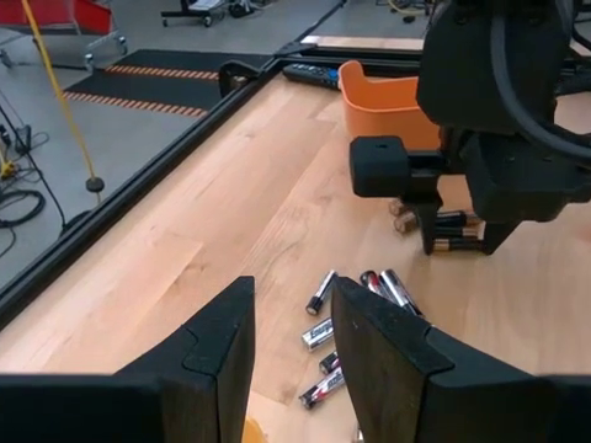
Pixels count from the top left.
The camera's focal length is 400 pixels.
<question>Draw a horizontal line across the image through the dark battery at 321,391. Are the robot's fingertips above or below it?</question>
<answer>In the image, the robot's fingertips are above the dark battery at 321,391.</answer>
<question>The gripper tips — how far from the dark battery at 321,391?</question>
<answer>That's about 17.5 cm.</answer>
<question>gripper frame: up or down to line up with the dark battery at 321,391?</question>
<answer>It's down.</answer>
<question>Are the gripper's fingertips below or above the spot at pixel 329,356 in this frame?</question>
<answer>In the frame, the gripper's fingertips are above the spot at pixel 329,356.</answer>
